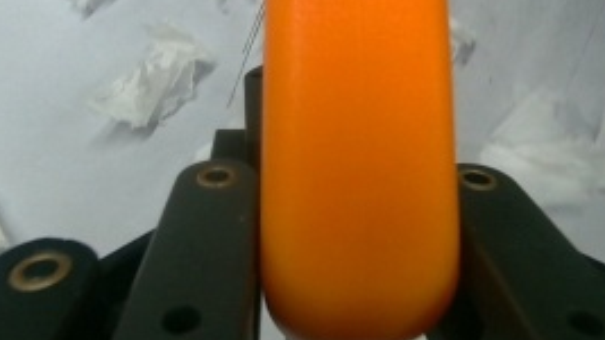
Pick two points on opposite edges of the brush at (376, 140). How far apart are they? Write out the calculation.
Physical size ~ 2.8 cm
Endpoints: (263, 140), (452, 140)
Apparent size = 452 - 263 = 189 px
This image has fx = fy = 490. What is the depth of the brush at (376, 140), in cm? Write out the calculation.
Depth = focal length * physical size / apparent size = 490 * 2.8 / 189 = 7.3 cm
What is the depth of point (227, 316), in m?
0.057
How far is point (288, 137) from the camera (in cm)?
7.2
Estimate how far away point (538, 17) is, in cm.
23.6
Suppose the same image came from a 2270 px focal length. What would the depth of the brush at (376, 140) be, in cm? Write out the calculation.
Depth = focal length * physical size / apparent size = 2270 * 2.8 / 189 = 33.6 cm
